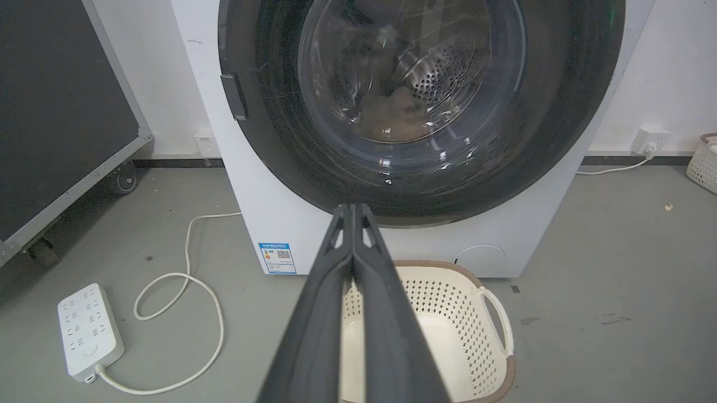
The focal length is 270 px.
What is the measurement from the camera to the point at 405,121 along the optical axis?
0.449 meters

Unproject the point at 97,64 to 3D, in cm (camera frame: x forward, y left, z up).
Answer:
(79.2, 82.2, 46.9)

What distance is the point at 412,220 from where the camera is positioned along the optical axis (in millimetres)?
469

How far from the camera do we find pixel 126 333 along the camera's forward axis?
0.579 meters

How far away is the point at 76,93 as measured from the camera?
730mm

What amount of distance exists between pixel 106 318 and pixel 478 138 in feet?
2.756

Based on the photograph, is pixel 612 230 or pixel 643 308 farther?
pixel 612 230

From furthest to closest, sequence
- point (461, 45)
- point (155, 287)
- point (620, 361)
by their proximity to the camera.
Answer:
1. point (155, 287)
2. point (620, 361)
3. point (461, 45)

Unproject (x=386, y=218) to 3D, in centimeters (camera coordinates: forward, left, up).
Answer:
(46.8, -4.5, -0.7)

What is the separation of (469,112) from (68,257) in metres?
1.117

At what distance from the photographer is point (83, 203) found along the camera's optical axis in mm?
934

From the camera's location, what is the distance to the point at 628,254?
0.713 m

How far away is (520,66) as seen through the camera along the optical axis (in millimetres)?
358

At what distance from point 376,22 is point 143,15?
878mm

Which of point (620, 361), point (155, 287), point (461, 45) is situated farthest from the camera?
point (155, 287)

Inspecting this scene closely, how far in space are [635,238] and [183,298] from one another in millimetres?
1239

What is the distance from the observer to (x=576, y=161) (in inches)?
17.40

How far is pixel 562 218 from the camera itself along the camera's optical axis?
0.820m

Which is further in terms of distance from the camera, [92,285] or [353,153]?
[92,285]

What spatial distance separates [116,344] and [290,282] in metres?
0.374

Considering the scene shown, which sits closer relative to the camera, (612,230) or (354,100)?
(354,100)

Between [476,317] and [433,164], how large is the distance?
0.290m

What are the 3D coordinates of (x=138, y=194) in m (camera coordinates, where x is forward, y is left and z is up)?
(0.968, 0.818, 0.072)
